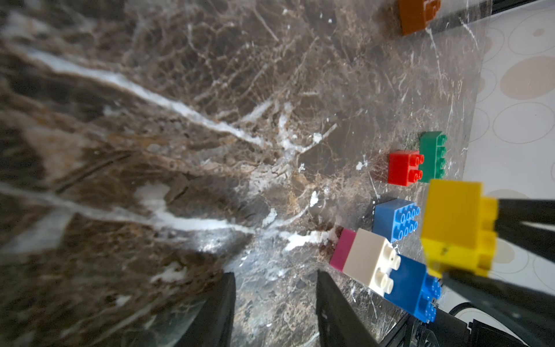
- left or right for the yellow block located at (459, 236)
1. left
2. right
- 2
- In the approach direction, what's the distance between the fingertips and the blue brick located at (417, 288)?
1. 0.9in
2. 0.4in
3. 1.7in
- 1
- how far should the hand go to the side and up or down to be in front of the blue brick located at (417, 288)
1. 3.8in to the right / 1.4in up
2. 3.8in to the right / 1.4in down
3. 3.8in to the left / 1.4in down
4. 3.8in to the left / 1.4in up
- 2
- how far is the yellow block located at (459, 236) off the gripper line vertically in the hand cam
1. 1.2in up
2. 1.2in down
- 1
